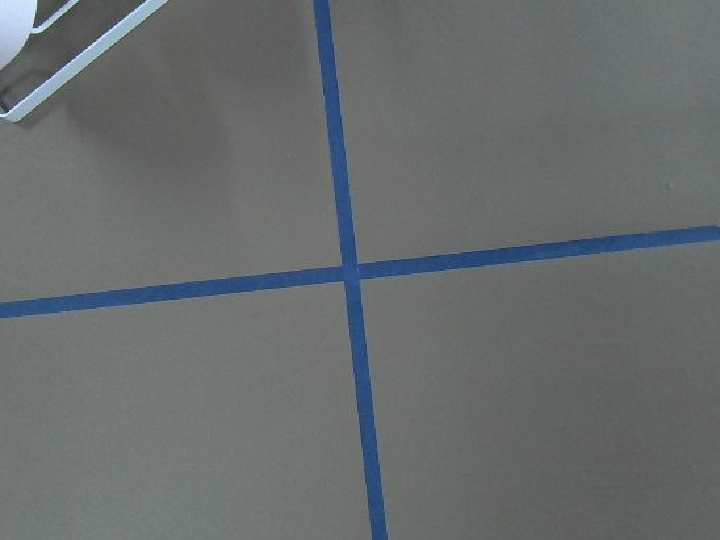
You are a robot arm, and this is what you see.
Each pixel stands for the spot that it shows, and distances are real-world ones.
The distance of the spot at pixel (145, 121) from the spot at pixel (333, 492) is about 26 cm.
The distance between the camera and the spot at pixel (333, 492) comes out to 39 cm.
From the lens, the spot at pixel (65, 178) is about 38 cm away.
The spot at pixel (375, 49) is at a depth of 38 cm.
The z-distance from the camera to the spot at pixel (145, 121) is 38 cm.
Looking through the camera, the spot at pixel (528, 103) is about 39 cm away.
